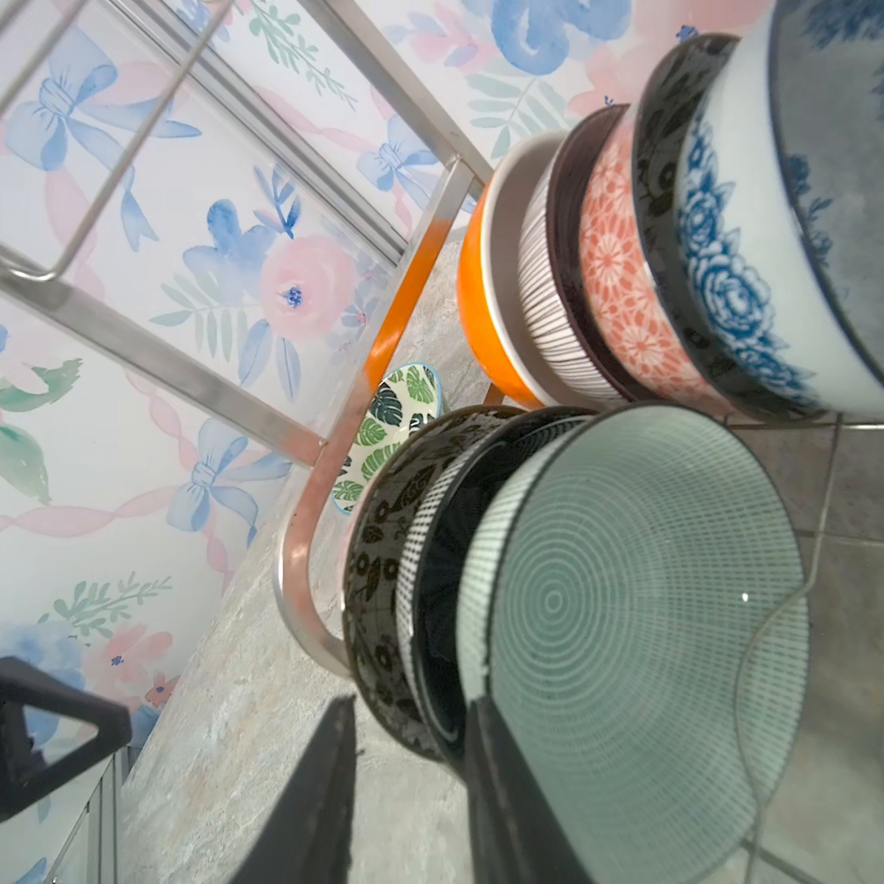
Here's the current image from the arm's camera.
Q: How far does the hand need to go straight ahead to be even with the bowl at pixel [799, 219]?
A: 5 cm
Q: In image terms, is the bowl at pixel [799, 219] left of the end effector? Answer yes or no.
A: No
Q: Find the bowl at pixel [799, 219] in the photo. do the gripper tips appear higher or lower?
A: Lower
